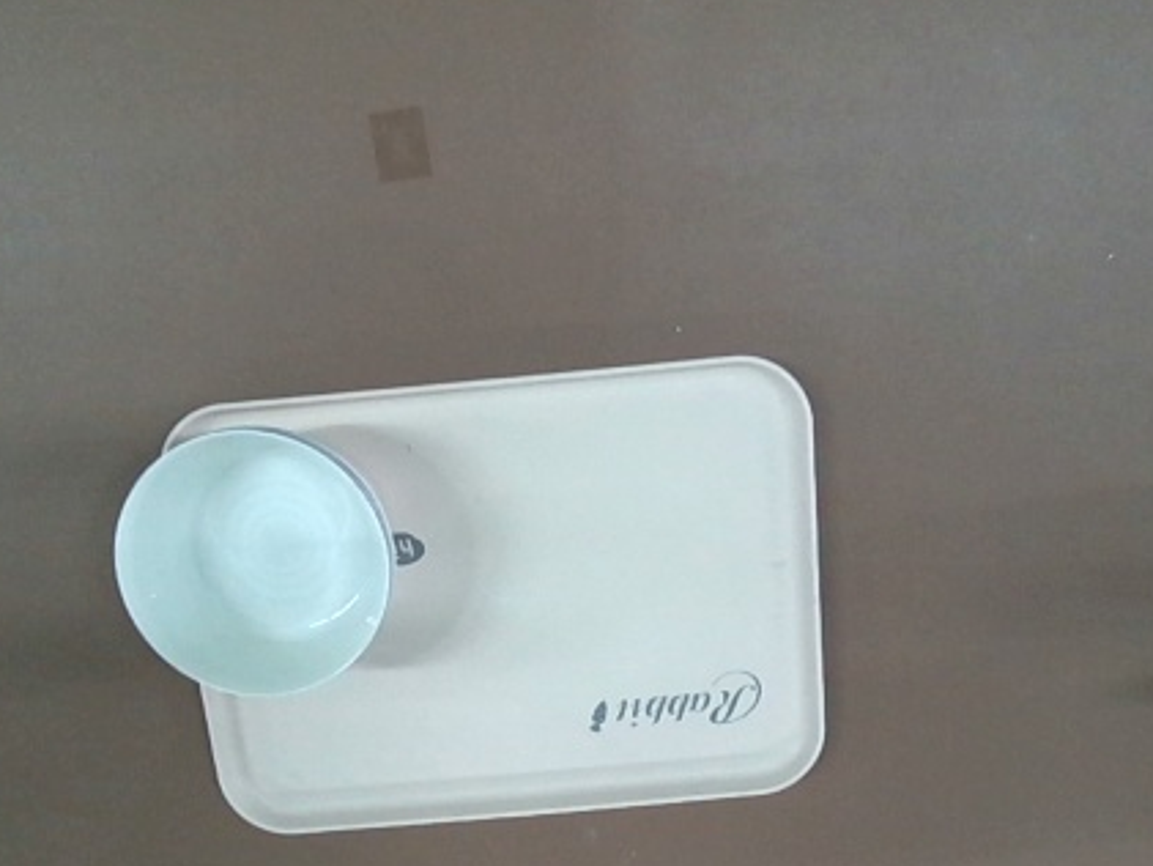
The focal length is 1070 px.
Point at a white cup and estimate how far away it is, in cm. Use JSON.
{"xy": [253, 563], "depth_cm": 49.6}
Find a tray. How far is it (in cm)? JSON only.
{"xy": [601, 563], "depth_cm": 51.7}
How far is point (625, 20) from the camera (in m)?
0.459
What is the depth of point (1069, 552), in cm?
51.7
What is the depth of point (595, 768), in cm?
54.2
